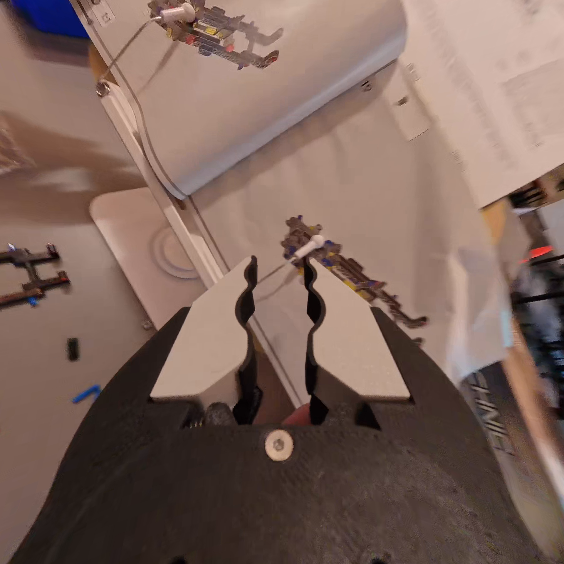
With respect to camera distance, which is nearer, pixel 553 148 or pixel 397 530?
pixel 397 530

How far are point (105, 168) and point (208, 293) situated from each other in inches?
14.42

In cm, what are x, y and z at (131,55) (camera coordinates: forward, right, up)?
(19.4, -12.4, 18.6)

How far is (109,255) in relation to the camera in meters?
0.312

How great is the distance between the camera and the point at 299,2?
0.159m

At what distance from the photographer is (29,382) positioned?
0.245 m

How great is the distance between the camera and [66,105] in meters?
0.335

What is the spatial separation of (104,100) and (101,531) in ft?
0.852

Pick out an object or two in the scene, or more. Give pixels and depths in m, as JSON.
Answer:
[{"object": "booklet", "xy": [351, 189], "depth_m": 0.180}, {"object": "blue pin", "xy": [87, 393], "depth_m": 0.262}]

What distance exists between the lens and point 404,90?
0.168m

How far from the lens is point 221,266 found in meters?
0.199

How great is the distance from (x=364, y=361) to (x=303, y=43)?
0.199 metres

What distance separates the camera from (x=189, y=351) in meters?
0.075

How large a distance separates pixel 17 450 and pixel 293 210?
346 mm

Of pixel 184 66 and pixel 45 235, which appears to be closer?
pixel 184 66

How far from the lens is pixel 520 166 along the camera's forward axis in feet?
0.578

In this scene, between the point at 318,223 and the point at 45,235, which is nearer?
the point at 318,223

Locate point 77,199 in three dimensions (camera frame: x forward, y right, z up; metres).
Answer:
(0.311, -0.269, 0.109)
